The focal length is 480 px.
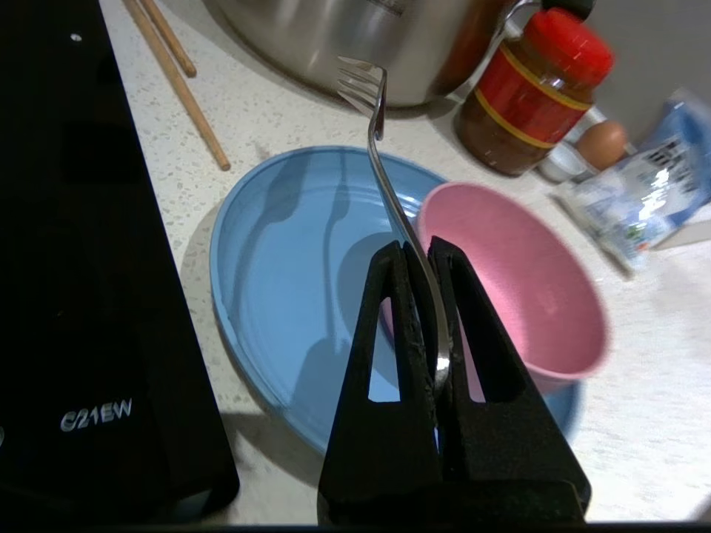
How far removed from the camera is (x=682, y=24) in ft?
1.323

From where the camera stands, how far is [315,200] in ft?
0.890

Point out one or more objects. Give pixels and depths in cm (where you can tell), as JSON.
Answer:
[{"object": "fork", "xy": [379, 160]}, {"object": "chopsticks", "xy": [175, 80]}, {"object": "black cooktop", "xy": [30, 244]}, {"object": "steel pot", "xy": [349, 35], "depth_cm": 32.2}, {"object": "blue plate", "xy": [290, 267]}, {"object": "pink bowl", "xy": [520, 289]}]

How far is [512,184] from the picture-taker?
390mm

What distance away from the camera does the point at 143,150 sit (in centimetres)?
24.8

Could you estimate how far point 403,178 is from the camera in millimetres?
309

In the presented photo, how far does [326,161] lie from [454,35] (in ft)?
0.475

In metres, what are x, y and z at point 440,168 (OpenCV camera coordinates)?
(0.065, -0.075, 0.366)

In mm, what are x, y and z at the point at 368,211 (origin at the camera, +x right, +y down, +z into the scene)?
(8, -33, 289)

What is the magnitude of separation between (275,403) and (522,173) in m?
0.306

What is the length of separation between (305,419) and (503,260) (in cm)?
15.6

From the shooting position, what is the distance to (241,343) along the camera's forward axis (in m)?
0.188

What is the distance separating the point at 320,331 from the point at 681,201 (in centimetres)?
31.2

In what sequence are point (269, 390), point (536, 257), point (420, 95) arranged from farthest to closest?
point (420, 95) > point (536, 257) > point (269, 390)

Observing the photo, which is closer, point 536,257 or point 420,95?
point 536,257

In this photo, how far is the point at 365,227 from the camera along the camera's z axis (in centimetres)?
28.0

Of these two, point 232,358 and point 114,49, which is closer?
point 232,358

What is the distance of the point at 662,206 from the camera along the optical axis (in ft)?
1.187
